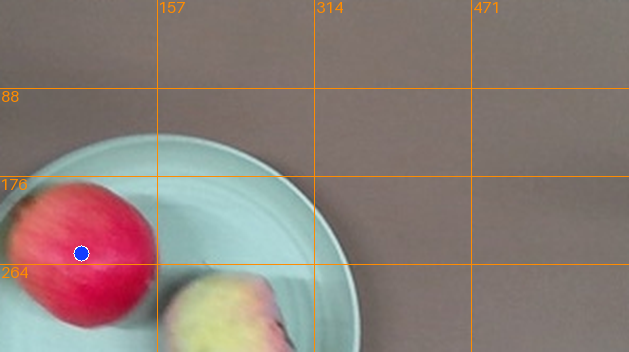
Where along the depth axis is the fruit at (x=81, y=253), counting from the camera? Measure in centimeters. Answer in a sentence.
The fruit at (x=81, y=253) appears at a camera distance of 40.9cm.
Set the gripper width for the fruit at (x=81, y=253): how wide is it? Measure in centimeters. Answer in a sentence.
Measured across, the fruit at (x=81, y=253) comes to 8.1cm.
